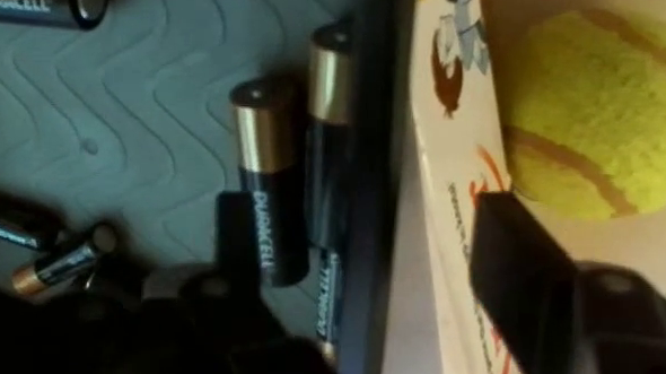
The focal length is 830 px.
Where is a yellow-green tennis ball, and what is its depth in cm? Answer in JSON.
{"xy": [606, 80], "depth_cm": 22.0}
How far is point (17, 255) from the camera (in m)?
0.24
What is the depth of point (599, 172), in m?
0.23
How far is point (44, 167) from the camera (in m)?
0.22
